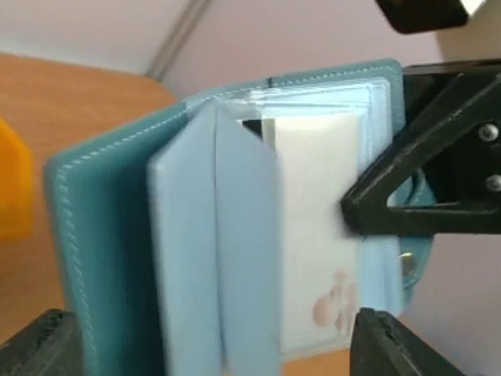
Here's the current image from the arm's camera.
Would you say my fingertips are to the left of the card holder seen at (102, 215)? Answer yes or no.
Answer: no
Does a forward translation of 4 in carry the gripper's fingertips past the point level with the card holder seen at (102, 215)? Answer yes or no.
Answer: yes
